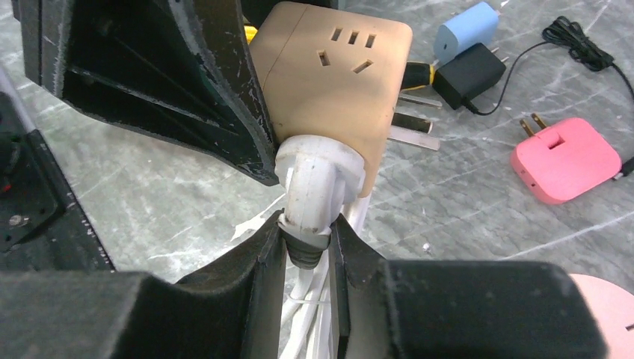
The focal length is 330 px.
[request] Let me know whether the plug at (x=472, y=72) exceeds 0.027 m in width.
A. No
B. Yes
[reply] B. Yes
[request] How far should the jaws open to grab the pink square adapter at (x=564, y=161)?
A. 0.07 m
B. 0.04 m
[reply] A. 0.07 m
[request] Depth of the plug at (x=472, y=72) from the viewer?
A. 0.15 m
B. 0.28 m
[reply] B. 0.28 m
